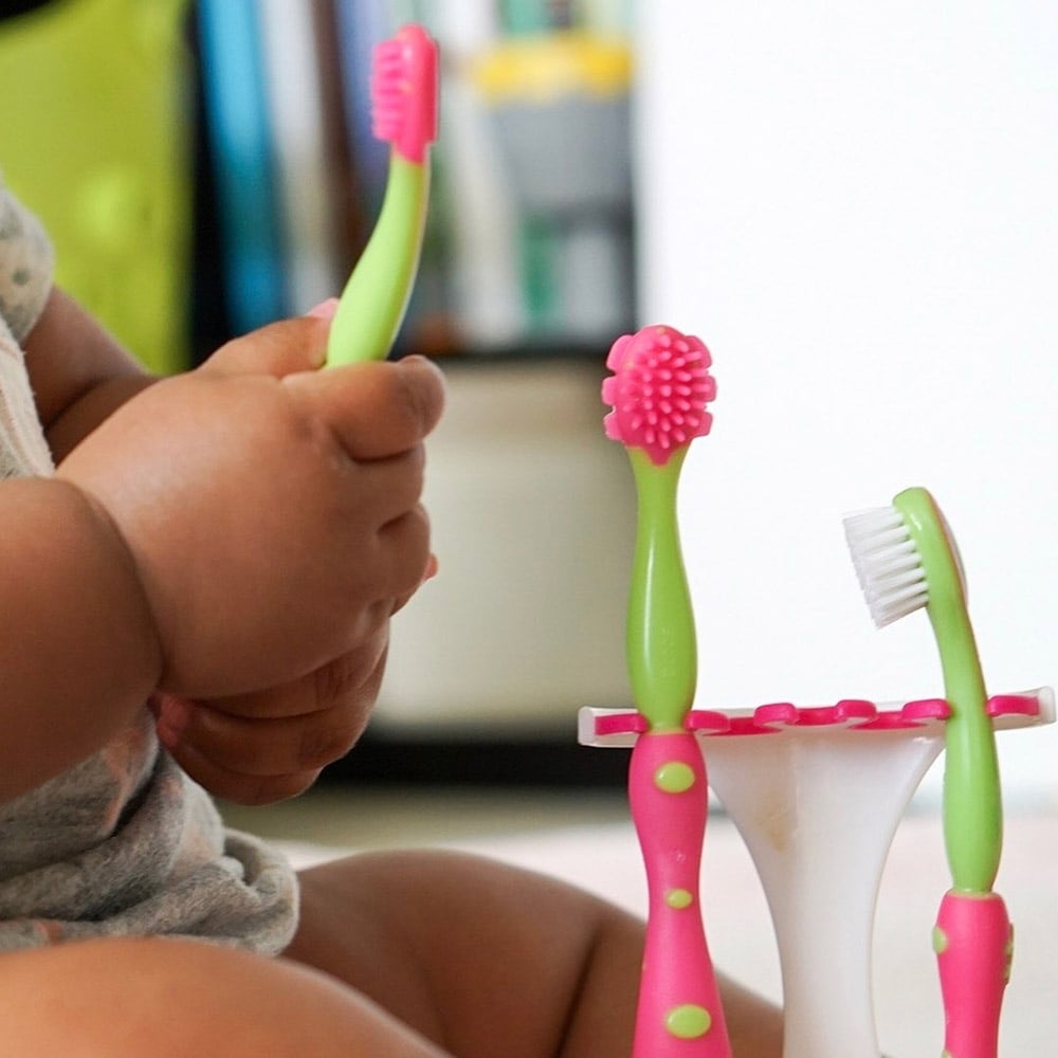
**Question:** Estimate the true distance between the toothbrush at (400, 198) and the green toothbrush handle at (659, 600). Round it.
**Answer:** approximately 7 centimetres

